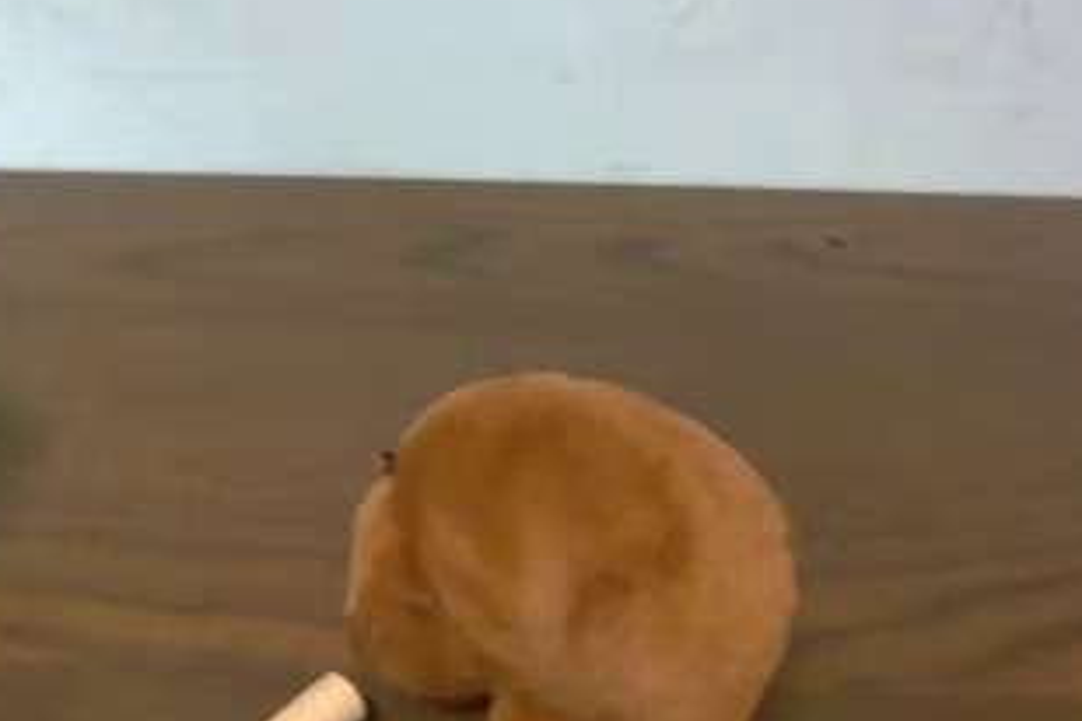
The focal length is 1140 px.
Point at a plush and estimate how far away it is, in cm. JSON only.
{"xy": [576, 565], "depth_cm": 24.6}
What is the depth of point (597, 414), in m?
0.257
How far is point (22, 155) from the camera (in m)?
0.596
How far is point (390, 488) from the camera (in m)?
0.281
